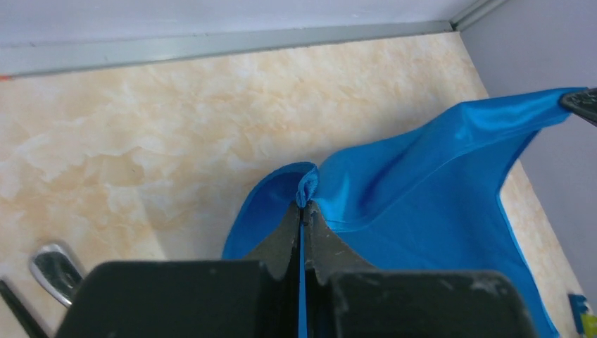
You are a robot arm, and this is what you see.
(1) Of the spot at pixel column 136, row 245 and the spot at pixel column 329, row 49, which has the smaller depth?
Solution: spot at pixel column 136, row 245
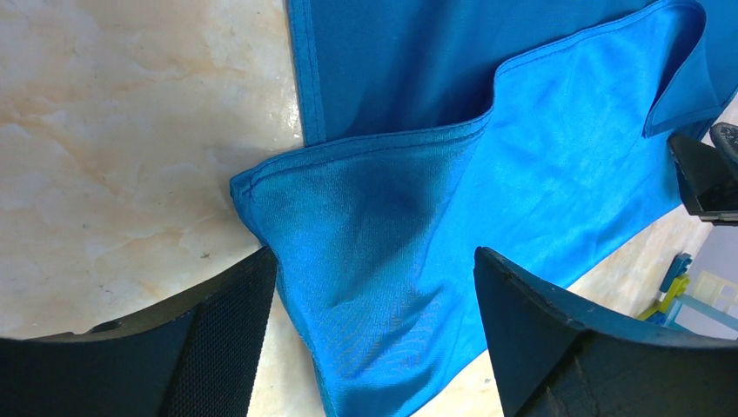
(2) Of the spot at pixel column 459, row 395 and the spot at pixel column 452, row 87, which has the smaller depth?
Solution: spot at pixel column 452, row 87
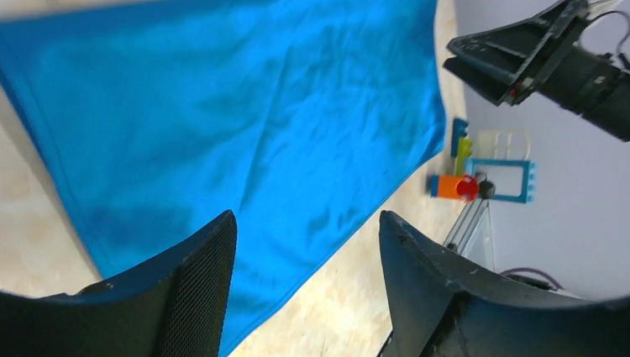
(3) Of the spot at pixel column 262, row 200 and the spot at pixel column 97, row 65, which has the smaller depth?
Solution: spot at pixel column 97, row 65
